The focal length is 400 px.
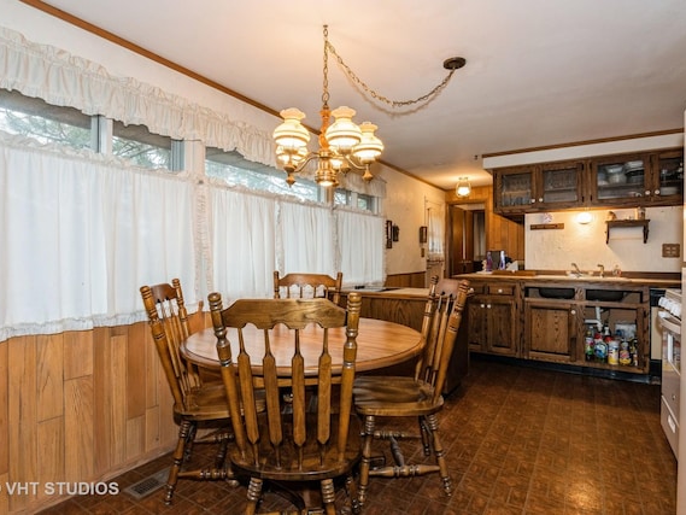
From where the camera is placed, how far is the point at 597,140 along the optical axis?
4142 mm

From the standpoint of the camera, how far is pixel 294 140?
1847 mm

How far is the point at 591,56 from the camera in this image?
244cm

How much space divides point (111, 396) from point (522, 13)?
2923 millimetres

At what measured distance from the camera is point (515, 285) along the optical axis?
4198 mm

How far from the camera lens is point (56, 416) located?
1867mm

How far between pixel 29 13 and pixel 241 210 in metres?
1.49

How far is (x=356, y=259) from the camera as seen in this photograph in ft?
14.0

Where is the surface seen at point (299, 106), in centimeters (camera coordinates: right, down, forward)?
(-36, -123, 323)

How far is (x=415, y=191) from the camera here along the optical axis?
5921 mm

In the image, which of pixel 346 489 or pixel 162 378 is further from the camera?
pixel 162 378

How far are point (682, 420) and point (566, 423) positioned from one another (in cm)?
142

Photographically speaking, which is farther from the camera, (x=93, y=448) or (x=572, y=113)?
(x=572, y=113)

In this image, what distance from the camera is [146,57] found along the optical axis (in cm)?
232

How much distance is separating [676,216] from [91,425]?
5301 mm

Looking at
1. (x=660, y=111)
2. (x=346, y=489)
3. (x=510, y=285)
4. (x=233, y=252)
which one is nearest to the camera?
(x=346, y=489)

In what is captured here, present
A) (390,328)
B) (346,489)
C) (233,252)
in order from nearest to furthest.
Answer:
(346,489), (390,328), (233,252)

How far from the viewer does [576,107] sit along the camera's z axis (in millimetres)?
3285

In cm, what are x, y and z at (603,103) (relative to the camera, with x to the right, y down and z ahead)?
(206, -122, 319)

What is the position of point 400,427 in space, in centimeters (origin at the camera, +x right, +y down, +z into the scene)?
(38, 114, 266)

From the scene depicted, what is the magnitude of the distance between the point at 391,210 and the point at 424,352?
310 centimetres

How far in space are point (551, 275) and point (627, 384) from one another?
1383mm

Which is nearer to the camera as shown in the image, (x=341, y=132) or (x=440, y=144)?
(x=341, y=132)
